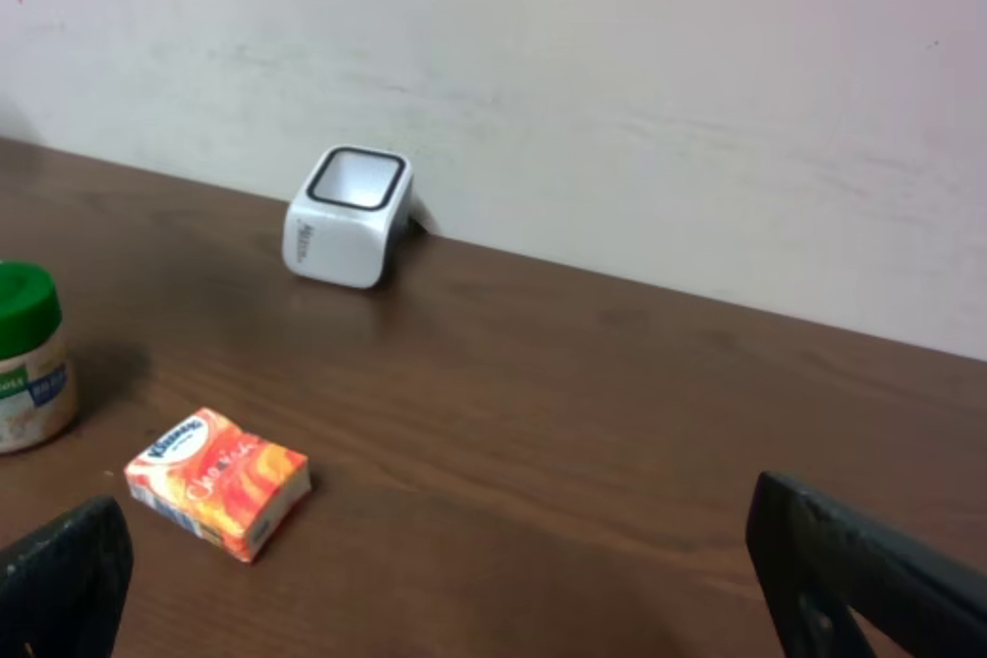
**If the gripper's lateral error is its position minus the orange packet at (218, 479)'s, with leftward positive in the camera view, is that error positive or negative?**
negative

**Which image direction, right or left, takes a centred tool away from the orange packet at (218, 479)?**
right

